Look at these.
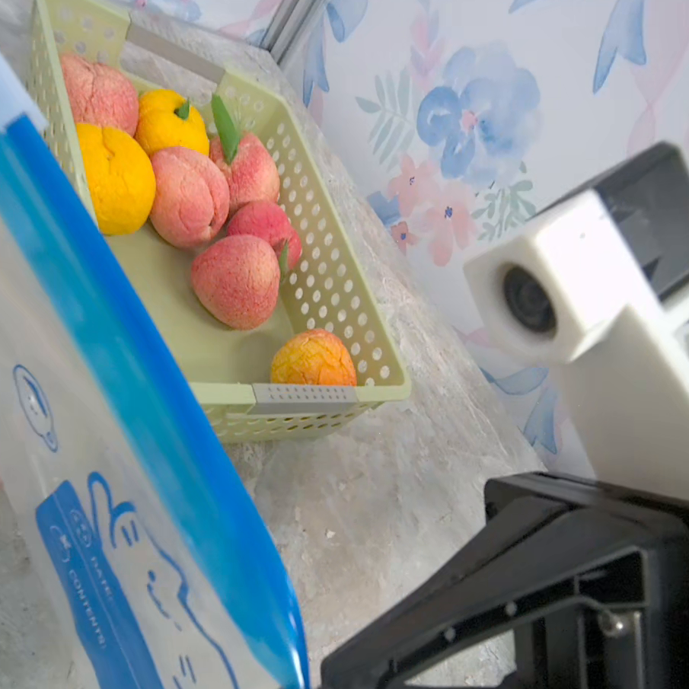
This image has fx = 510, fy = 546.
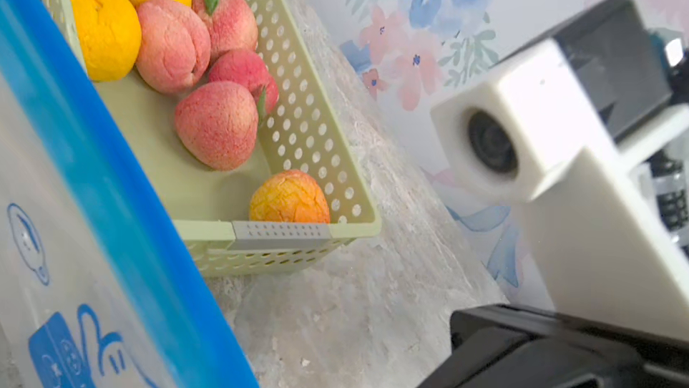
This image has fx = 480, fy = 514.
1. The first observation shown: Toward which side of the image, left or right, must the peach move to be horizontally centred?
Right
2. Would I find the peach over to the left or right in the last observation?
Left
